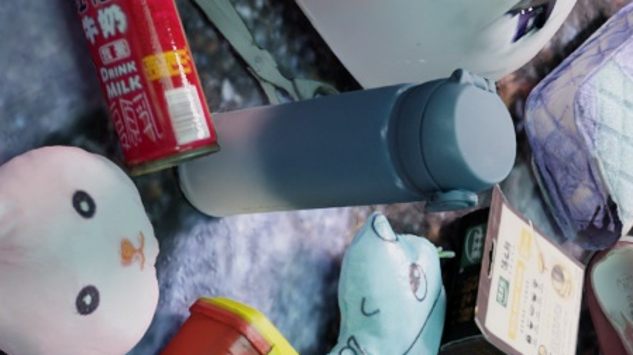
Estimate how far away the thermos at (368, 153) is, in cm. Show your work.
Opposite edges: (180, 189), (514, 129)
Physical span parallel to the image plane ≈ 18.7 cm
Span in pixels = √((514 − 180)² + (189 − 129)²) = 339 px
Focal length ≈ 1290 px
Depth = focal length × physical span ÷ span in pixels = 1290 × 18.7 ÷ 339 = 71.2 cm
